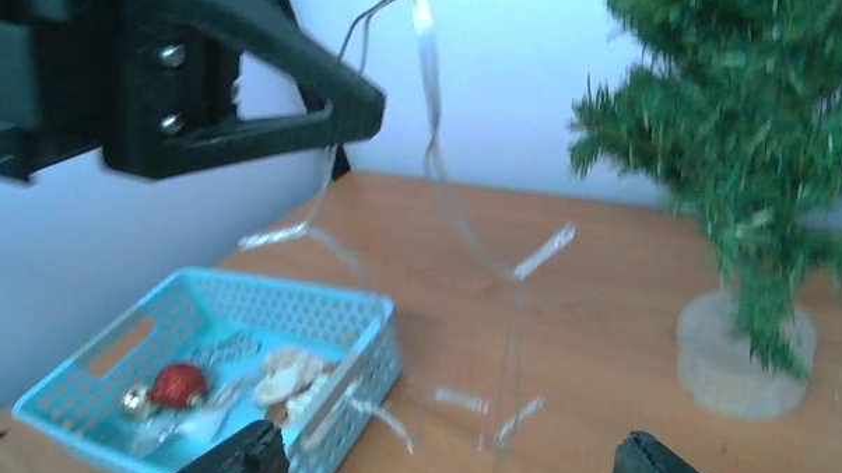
### What's the lateral misalignment of the tree relative to the jaws? Answer in centimetres. Round it.
Right 15cm.

### As the gripper's camera sees it, which way, up or down, to aim at the tree?
Up.

### In the approach direction, what's the distance between the fingertips and the tree? Answer in centimetres. Round it.
Around 21cm.

